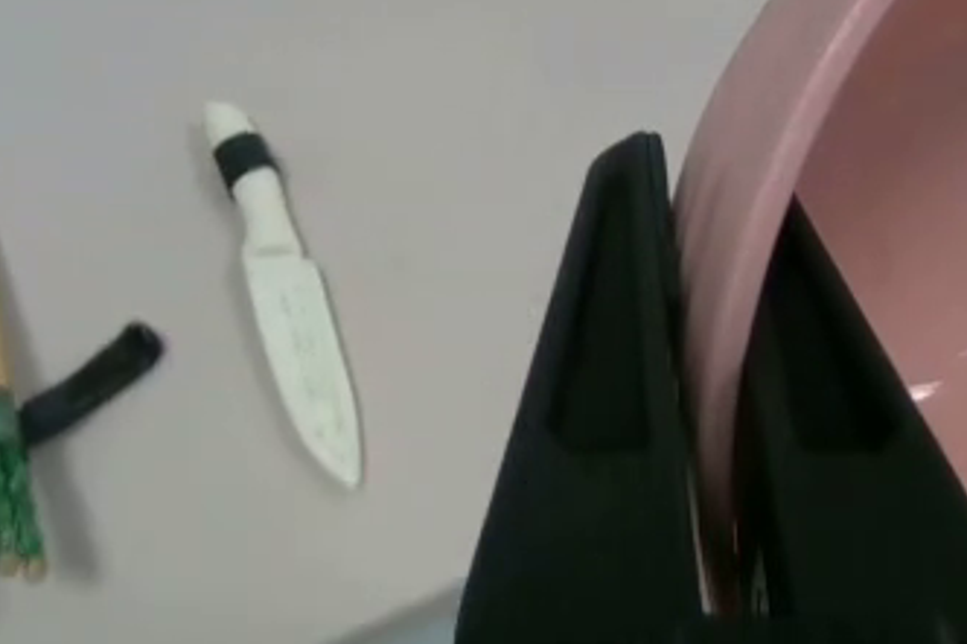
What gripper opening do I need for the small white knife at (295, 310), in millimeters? 29 mm
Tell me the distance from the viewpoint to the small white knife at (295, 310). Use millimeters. 361 mm
